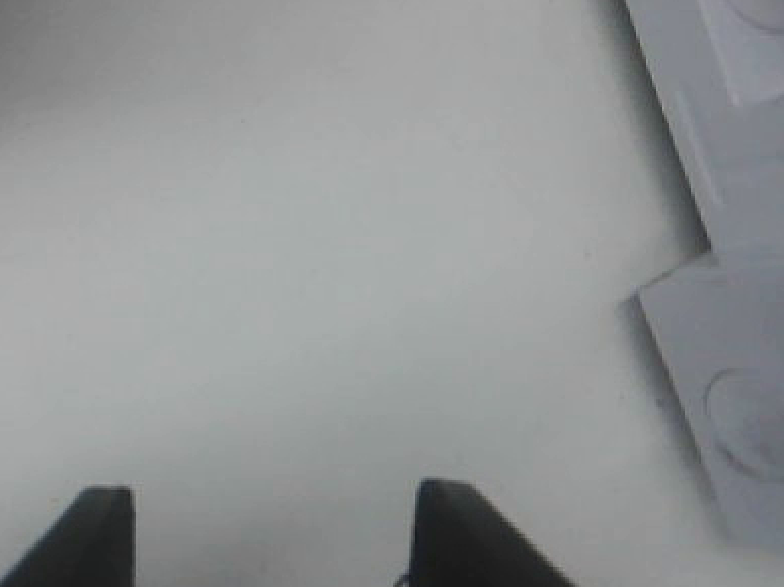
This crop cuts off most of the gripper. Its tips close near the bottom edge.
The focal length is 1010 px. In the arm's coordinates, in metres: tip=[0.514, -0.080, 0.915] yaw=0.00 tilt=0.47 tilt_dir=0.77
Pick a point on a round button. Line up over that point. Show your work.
Round button: at (756, 426)
Where the gripper would land: (49, 380)
Gap right in the picture ≈ 0.200 m
Gap up in the picture ≈ -0.015 m
Picture right, in the arm's axes = (cos(yaw), sin(yaw)) = (cos(0.00), sin(0.00)) = (1.000, 0.000)
Picture up, in the arm's axes = (-sin(yaw), cos(yaw)) = (0.000, 1.000)
Move = gap right × picture right + gap up × picture up = 0.200 × (1.000, 0.000) + (-0.015) × (0.000, 1.000) = (0.200, -0.015) m
Goal = tip + move = (0.514, -0.080) + (0.200, -0.015) = (0.714, -0.095) m
Length of the move = √(0.200² + (-0.015)²) = 0.201 m
Lined up before the move (within 0.02 m)? 0.201 ≥ 0.02, so no
